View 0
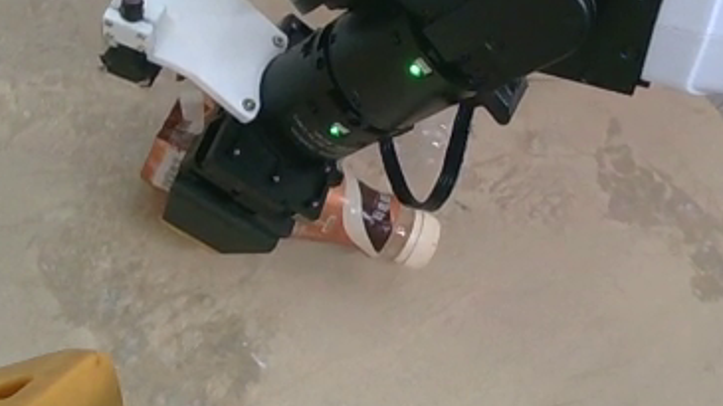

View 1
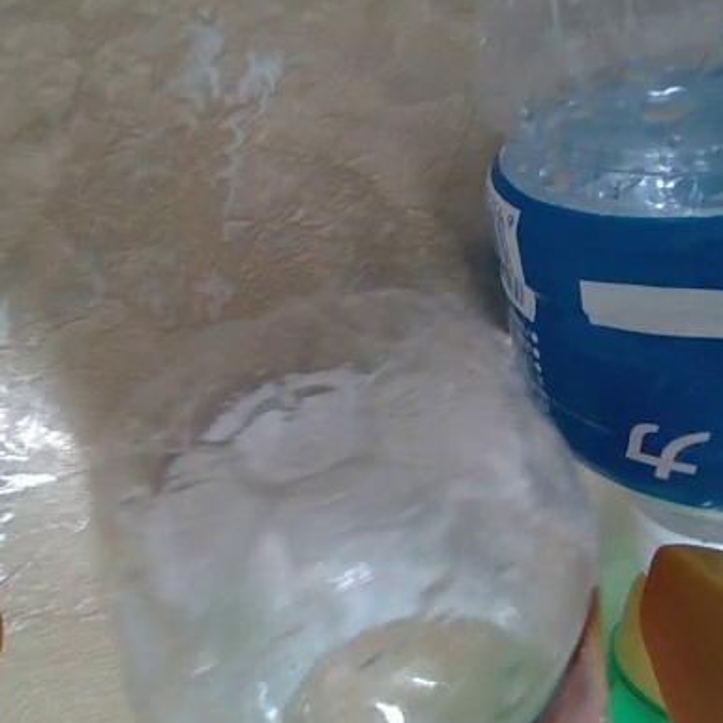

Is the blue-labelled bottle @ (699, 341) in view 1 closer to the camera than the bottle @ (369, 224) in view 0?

yes

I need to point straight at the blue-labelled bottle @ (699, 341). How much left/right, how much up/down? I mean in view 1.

46 mm right; 31 mm up

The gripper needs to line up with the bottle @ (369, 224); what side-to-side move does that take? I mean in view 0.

36 mm left

